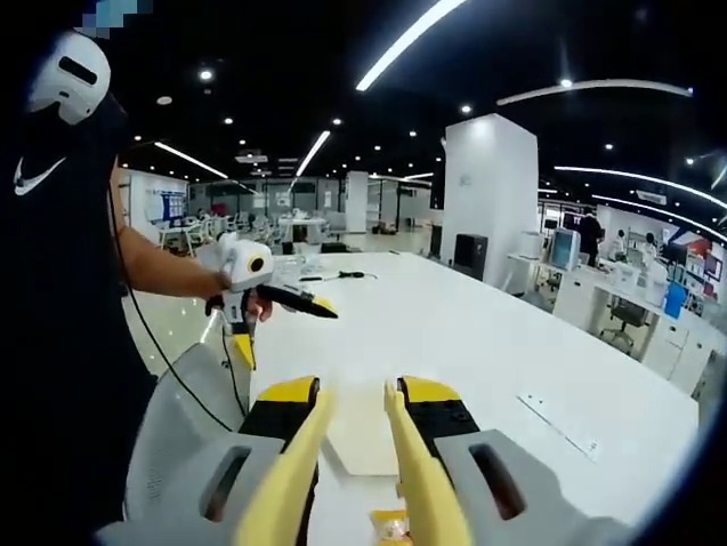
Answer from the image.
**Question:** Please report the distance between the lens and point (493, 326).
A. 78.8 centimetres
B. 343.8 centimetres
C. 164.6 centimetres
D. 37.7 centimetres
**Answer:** A

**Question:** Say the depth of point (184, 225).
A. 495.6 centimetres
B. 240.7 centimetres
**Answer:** A

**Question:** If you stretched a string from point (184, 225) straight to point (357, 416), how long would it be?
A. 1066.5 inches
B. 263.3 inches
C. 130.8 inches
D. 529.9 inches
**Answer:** B

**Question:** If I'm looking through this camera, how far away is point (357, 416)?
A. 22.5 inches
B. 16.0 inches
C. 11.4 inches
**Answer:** B

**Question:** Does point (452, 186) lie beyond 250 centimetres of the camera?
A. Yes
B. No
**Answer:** A

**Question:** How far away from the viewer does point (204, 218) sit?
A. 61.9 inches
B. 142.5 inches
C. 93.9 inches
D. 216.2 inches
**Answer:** D

